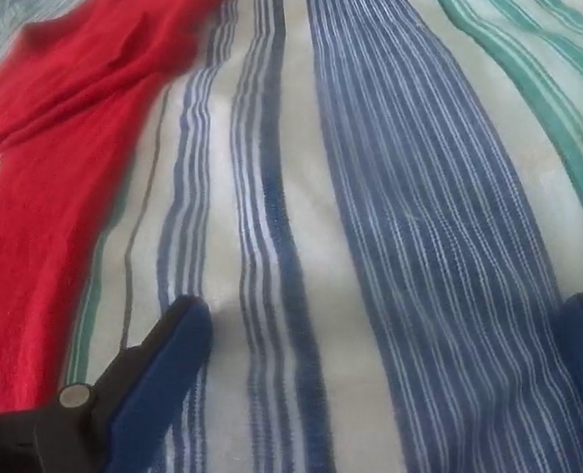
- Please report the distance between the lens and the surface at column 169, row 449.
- about 10.1 cm
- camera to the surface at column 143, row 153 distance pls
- about 18.3 cm
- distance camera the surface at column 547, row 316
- about 8.6 cm
